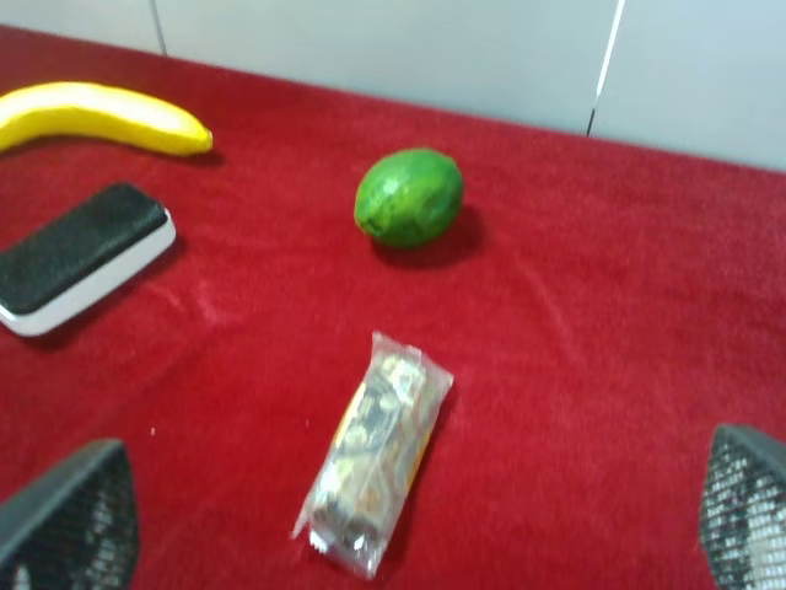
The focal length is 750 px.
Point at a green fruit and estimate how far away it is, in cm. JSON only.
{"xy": [410, 193], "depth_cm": 51.1}
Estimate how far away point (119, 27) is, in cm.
71.2
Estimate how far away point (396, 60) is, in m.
0.666
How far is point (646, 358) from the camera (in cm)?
49.1
